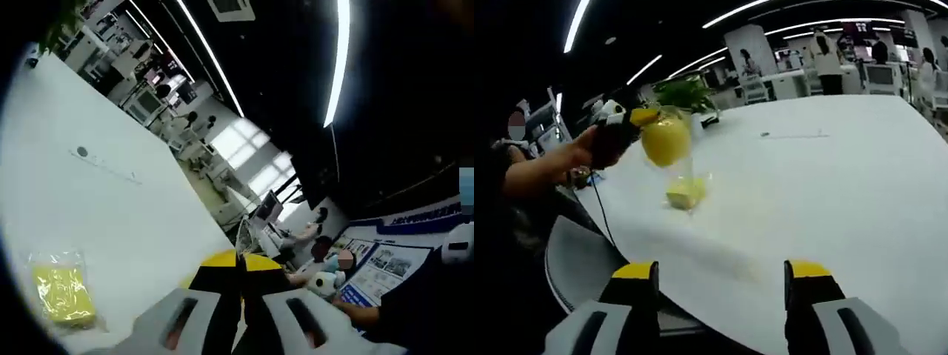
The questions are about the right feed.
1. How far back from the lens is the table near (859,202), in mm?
245
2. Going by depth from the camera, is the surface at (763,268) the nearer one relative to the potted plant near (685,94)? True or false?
True.
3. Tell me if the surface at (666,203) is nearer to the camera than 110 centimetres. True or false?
True.
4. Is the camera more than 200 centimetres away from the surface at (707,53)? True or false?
True.
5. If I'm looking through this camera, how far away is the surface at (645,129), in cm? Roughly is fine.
28
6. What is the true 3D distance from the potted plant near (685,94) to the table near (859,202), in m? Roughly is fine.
0.83
